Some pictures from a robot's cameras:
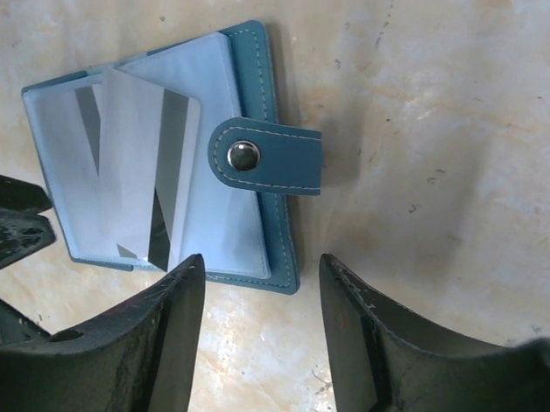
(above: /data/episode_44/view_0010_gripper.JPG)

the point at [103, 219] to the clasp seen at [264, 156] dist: 5in
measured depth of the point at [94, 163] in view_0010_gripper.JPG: 7in
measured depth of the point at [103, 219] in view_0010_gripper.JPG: 8in
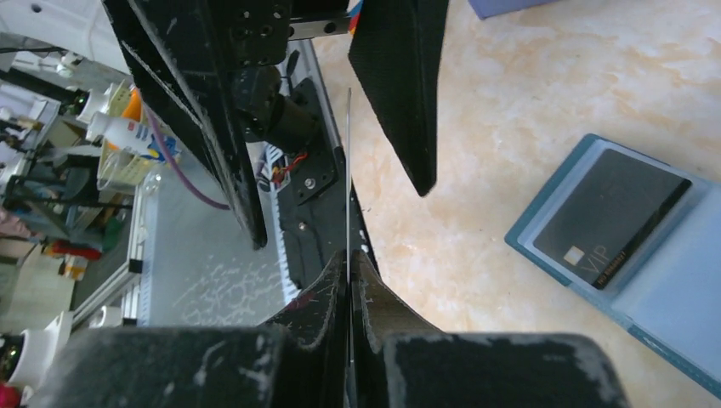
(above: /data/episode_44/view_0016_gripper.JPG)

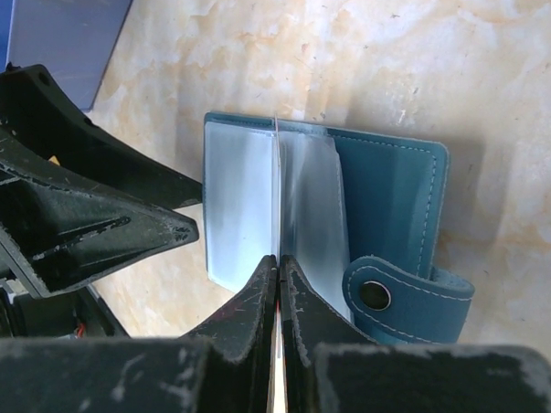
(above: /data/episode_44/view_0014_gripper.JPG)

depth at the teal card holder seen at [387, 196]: 6in
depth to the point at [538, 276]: 5in
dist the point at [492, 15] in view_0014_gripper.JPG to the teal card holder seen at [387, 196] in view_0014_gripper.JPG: 3in
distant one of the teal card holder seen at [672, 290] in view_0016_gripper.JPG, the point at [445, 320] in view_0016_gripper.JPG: the point at [445, 320] in view_0016_gripper.JPG
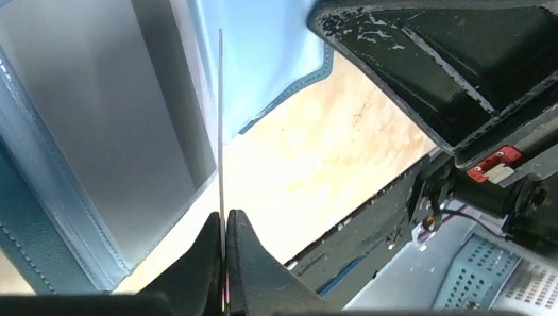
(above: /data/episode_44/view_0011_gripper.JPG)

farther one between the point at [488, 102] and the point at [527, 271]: the point at [527, 271]
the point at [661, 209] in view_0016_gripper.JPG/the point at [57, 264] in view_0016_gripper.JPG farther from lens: the point at [57, 264] in view_0016_gripper.JPG
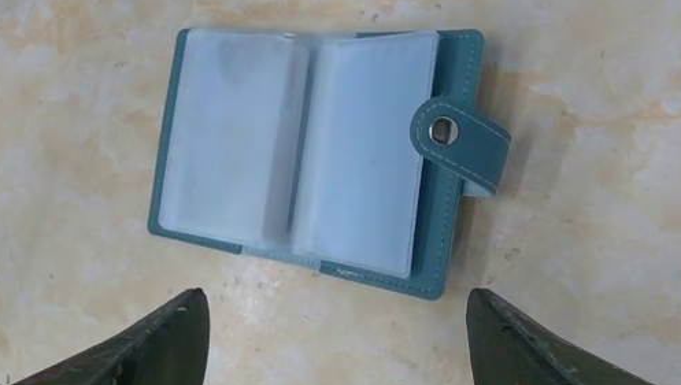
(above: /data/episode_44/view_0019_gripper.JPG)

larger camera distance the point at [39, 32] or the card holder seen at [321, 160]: the point at [39, 32]
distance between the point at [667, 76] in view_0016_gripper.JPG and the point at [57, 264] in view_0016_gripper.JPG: 188in
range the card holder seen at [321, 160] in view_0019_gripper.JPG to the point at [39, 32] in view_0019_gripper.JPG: 8in
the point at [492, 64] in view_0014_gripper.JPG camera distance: 5in
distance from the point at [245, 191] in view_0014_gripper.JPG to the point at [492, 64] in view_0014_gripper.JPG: 5in
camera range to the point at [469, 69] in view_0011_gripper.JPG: 7in
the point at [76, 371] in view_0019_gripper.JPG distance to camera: 4in
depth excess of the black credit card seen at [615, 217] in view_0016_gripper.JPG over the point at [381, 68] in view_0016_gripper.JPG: 4in
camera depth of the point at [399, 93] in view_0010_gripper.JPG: 5in
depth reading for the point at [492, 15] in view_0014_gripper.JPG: 5in
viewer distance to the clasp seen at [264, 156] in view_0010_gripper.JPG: 5in
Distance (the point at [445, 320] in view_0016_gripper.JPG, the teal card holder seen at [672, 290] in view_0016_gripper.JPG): 6in
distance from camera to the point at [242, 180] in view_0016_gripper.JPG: 4in
